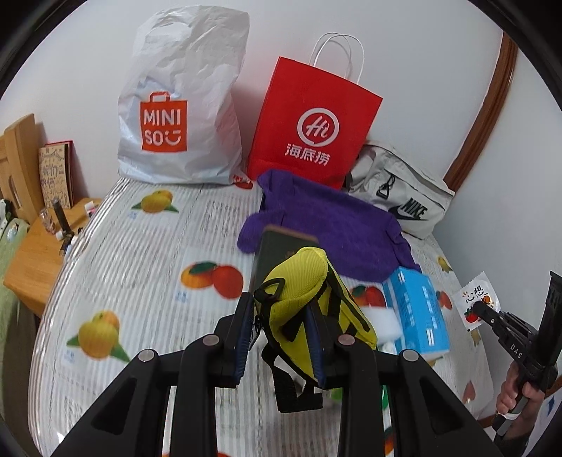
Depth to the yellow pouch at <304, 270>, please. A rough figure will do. approximately 12 centimeters
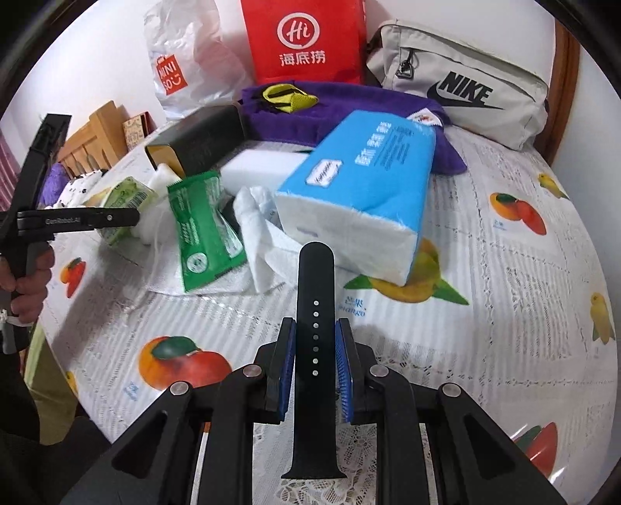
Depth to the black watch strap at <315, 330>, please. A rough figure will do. approximately 11 centimeters
